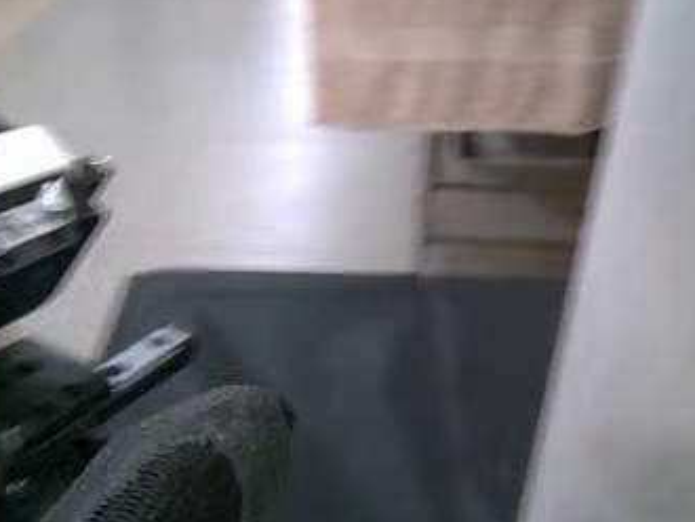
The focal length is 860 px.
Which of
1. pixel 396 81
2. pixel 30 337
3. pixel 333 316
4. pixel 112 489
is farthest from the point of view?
pixel 396 81

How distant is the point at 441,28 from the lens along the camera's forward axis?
0.763m

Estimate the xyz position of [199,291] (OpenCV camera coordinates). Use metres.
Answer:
(-0.075, 0.016, 0.457)

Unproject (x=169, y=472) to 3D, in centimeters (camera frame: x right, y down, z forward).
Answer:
(-1.5, 1.8, 7.4)

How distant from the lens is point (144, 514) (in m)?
0.071

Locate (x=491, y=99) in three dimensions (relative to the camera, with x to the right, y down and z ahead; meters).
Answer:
(0.134, -0.148, 0.787)

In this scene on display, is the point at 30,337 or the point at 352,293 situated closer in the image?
the point at 30,337

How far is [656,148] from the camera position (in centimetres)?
6.2

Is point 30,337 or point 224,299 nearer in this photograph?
point 30,337

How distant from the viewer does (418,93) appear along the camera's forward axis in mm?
793

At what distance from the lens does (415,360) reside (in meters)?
0.395

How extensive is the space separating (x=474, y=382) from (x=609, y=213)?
1.057ft

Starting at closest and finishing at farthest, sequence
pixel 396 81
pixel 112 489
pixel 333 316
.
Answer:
pixel 112 489 → pixel 333 316 → pixel 396 81

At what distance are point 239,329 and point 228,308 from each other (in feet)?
0.059

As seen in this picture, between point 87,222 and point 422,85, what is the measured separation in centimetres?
59.7

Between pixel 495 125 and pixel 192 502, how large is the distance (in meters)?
0.755

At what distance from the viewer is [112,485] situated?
0.074 m

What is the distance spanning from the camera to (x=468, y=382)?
0.382 metres

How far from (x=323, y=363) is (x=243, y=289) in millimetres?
73

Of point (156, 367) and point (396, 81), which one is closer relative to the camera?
point (156, 367)

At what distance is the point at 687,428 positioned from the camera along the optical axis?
63 mm

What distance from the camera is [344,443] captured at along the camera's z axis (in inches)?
13.97

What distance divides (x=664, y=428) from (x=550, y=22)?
73.5cm
